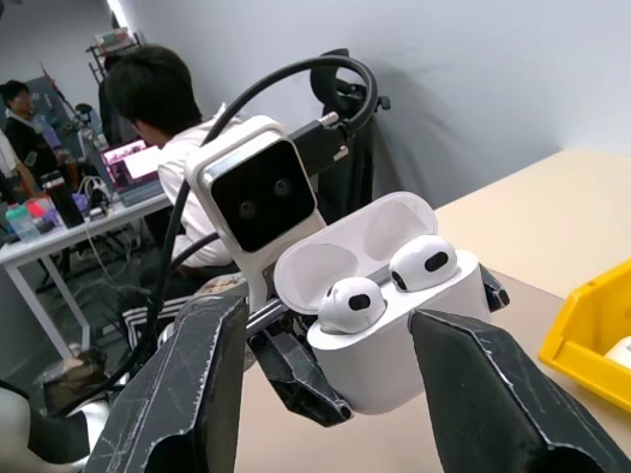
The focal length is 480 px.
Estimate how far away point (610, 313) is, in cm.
36.4
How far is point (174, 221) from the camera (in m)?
0.253
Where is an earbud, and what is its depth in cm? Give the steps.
Location: (425, 263)
Edges: (392, 279), (453, 248)
Apparent size = √((453 - 392)² + (279 - 248)²) = 68 px
True size ≈ 2.1 cm
Depth = focal length × true size / apparent size = 480 × 2.1 / 68 = 14.8 cm
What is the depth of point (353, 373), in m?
0.140
